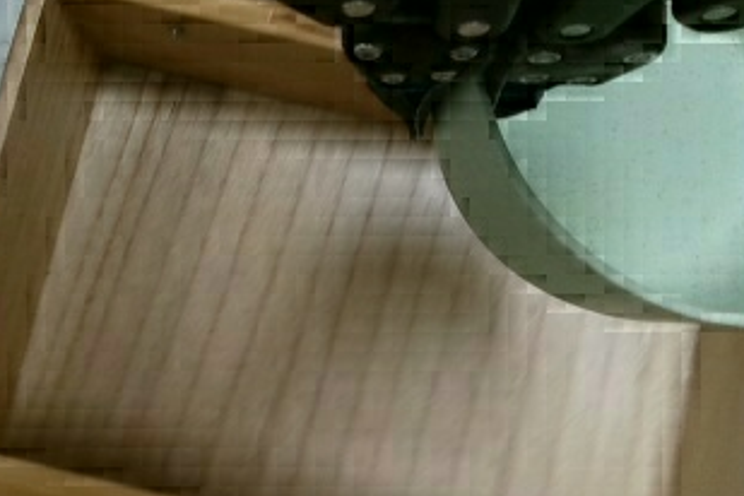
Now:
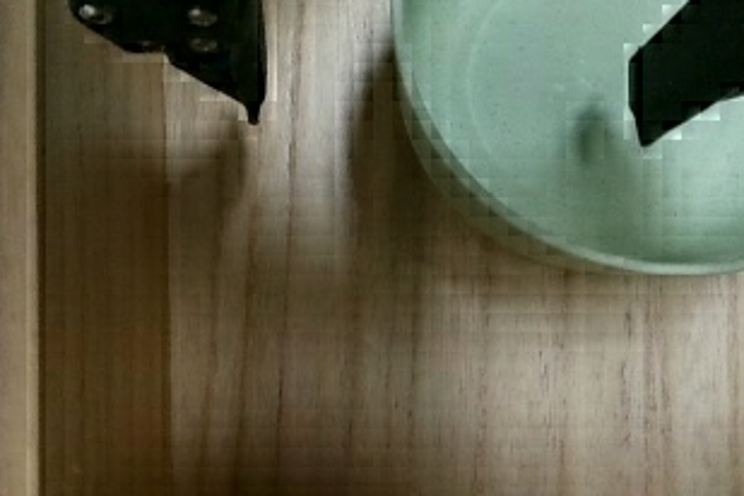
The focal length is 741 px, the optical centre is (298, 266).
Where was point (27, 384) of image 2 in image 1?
out of view
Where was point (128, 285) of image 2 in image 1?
[4, 325]
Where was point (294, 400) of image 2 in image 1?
[82, 401]
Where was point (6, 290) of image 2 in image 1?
out of view
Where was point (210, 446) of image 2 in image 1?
[31, 413]
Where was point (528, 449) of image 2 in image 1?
[191, 457]
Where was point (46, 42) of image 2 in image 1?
out of view
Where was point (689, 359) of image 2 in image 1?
[282, 433]
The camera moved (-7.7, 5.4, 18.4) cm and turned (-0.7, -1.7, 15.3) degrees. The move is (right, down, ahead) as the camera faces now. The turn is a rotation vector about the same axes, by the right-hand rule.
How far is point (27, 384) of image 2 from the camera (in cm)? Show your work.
In image 1: out of view, so can't triangulate
Depth ≈ 12.5 cm
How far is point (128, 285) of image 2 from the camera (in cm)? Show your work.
In image 1: (4, 325)
Lens distortion: small
Without the rotation = (4, 325) rotated by (0.7, 1.7, -15.3) degrees = (54, 387)
Parallax in y = 387 - 285 = 102 px
Pixels from centre = 387 - 266 = 121 px
Depth = (focal length * move down - pixels from centre * move ahead) / parallax = (741 * 5.4 - 121 * 18.4) / 102 = (4001.4 - 2226.4) / 102 = 1775 / 102 = 17.4 cm
